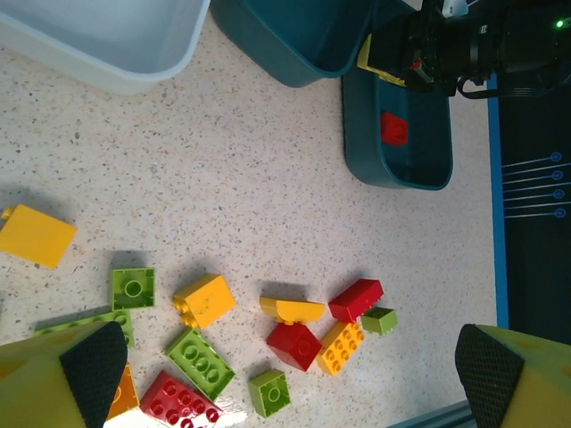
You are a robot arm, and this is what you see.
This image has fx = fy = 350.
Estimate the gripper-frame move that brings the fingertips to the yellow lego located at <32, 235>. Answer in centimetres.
Using the gripper's own axes, the move from the fingertips to the yellow lego located at <32, 235> is 17.3 centimetres left, 4.5 centimetres down and 12.7 centimetres forward.
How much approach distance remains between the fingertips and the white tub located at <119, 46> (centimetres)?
Around 26.3 centimetres to go.
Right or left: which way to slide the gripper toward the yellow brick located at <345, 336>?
My answer: right.
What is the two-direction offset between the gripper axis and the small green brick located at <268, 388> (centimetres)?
Move the gripper 2.0 centimetres left and 23.2 centimetres down.
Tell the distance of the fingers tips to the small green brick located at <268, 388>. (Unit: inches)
11.0 inches away.
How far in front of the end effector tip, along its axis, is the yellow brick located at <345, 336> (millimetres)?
Looks like 221 millimetres.
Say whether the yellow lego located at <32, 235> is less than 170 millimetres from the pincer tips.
no
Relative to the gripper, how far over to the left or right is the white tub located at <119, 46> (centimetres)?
15.1 centimetres left, approximately.
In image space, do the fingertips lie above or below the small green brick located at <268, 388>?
The fingertips appear above the small green brick located at <268, 388> in the photo.
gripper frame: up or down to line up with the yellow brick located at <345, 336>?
In the gripper's own frame, the vertical direction toward the yellow brick located at <345, 336> is down.
